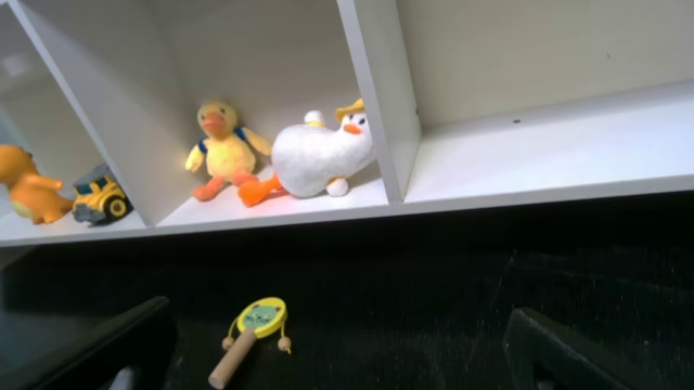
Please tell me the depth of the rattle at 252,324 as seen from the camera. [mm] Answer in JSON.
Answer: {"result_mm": 338}
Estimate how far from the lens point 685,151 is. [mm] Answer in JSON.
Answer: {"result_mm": 271}
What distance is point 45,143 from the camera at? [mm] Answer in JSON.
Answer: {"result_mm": 669}
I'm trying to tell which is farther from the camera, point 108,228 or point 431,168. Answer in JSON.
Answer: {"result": "point 108,228"}
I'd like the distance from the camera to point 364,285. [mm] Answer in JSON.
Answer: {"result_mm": 366}
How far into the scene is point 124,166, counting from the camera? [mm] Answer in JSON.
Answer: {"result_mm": 412}
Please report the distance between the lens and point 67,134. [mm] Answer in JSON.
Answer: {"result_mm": 643}
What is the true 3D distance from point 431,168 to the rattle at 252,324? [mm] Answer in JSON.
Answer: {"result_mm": 234}
